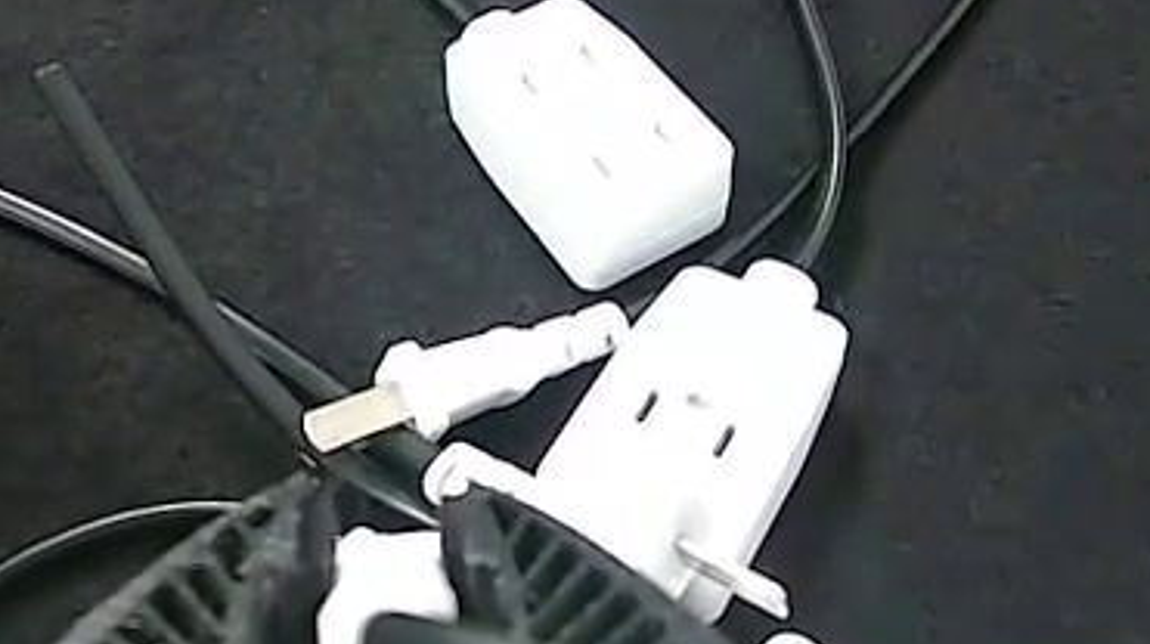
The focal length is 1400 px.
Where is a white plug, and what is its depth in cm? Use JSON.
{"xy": [609, 162], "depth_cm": 22.3}
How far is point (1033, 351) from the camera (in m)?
0.224
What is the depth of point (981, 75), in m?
0.253
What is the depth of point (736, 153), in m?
0.247
